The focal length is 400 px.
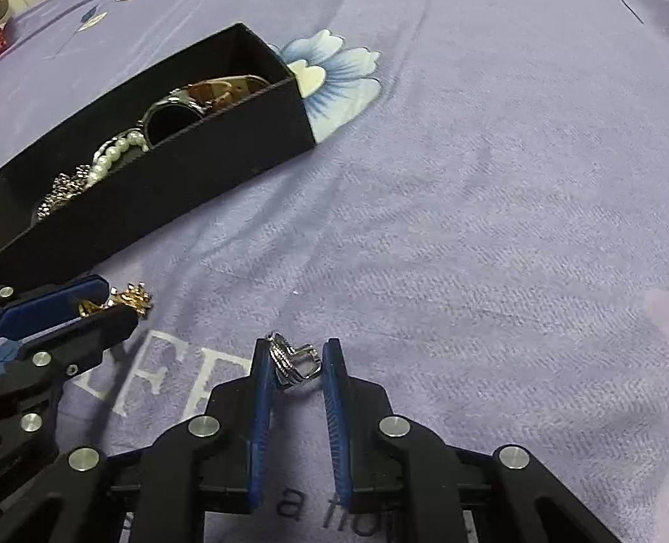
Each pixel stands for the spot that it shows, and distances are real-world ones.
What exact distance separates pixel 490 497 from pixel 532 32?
0.813 ft

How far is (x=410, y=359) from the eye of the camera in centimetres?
12.6

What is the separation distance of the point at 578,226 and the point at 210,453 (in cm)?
14.4

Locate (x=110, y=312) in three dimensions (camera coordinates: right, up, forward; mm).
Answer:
(-89, -18, 139)

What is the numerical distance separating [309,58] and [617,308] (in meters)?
0.223

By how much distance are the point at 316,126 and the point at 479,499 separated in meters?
0.179

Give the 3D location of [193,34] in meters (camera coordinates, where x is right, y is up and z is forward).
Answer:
(-0.122, 0.211, 0.290)

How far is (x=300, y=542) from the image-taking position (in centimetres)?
10.4

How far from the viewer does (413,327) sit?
13.1 cm

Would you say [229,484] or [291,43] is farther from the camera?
[291,43]

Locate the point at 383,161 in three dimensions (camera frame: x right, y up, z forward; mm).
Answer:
(22, 48, 168)

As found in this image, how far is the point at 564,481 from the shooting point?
0.300 feet

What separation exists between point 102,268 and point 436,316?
6.46 inches

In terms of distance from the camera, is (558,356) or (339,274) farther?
(339,274)

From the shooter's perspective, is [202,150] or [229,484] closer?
[229,484]

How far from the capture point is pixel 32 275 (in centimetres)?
16.3

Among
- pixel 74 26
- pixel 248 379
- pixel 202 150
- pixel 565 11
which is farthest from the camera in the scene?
pixel 74 26

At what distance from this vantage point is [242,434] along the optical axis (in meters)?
0.079

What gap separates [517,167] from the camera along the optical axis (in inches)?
5.95

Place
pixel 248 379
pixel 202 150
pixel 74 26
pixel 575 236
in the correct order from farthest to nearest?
pixel 74 26
pixel 202 150
pixel 575 236
pixel 248 379

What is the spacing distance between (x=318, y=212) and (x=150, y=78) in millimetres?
145

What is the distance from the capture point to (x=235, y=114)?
15.5 centimetres

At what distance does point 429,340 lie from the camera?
0.127m
